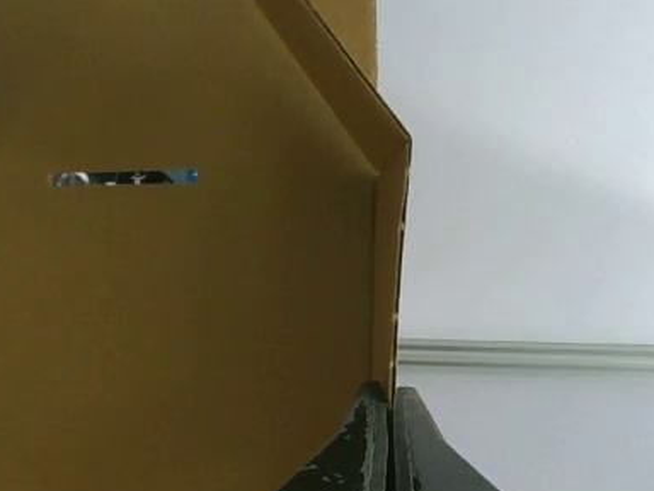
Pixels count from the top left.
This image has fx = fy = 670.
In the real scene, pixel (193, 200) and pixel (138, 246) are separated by 0.026 m, point to point.
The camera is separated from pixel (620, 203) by 0.669 m.
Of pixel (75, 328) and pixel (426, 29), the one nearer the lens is pixel (75, 328).
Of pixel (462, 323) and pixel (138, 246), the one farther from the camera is pixel (462, 323).
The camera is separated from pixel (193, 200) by 0.223 m.
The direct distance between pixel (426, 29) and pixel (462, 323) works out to 0.389 m.
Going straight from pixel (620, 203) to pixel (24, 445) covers 0.602 m.
